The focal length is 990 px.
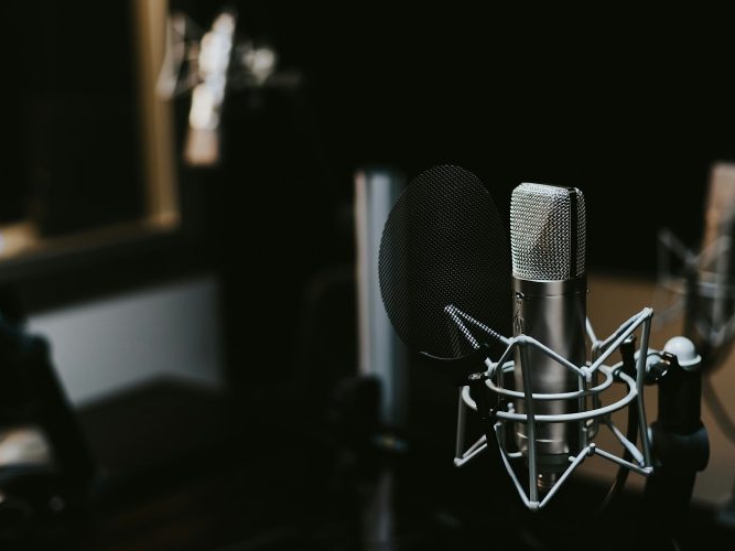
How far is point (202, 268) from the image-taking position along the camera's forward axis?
3.27 meters

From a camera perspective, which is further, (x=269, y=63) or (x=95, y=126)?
(x=95, y=126)

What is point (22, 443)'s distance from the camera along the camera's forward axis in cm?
192

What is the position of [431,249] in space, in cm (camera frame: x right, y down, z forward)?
(6, -2, 91)

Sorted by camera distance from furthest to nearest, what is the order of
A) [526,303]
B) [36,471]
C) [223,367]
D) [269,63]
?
[223,367], [269,63], [36,471], [526,303]

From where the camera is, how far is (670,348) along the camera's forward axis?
0.99 metres

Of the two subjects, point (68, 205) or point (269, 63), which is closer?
point (269, 63)

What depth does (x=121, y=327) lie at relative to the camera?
303 centimetres

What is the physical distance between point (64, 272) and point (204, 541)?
1303 millimetres

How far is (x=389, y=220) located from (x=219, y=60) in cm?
114

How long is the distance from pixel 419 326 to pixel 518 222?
13 centimetres

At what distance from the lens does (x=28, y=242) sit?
2.88 metres

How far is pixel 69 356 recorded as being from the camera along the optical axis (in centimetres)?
286

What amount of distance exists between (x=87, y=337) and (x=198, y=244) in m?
0.51

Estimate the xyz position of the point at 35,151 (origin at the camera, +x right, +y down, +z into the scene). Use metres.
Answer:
(-0.97, -0.36, 2.92)

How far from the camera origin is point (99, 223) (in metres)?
3.09

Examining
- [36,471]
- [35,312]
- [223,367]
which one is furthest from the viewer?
[223,367]

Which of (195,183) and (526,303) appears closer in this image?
(526,303)

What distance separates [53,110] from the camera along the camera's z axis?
9.69 ft

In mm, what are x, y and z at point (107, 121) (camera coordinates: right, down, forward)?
(-814, -481, 3110)

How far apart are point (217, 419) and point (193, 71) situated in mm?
858

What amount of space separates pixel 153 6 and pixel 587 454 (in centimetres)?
261

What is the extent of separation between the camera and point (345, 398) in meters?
1.71
